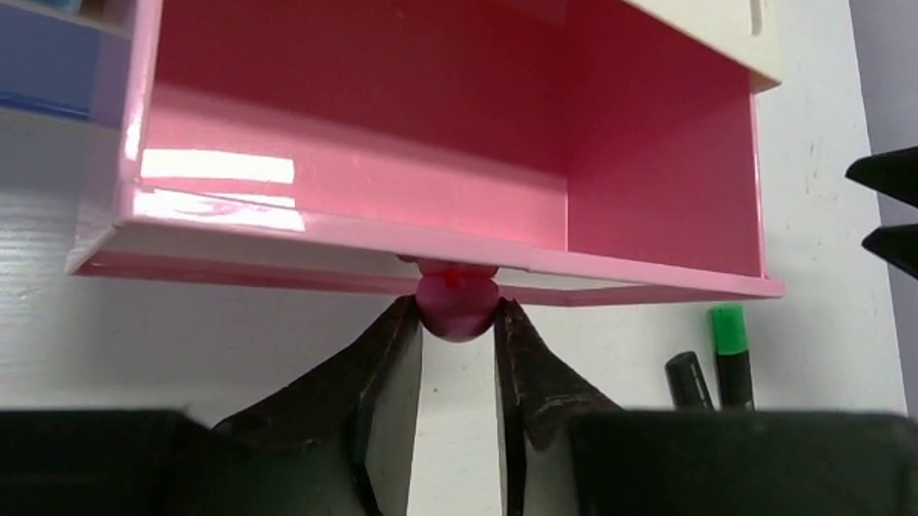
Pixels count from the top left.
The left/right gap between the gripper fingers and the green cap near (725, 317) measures 17.3 cm to the right.
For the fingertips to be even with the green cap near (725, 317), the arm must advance 14.2 cm.
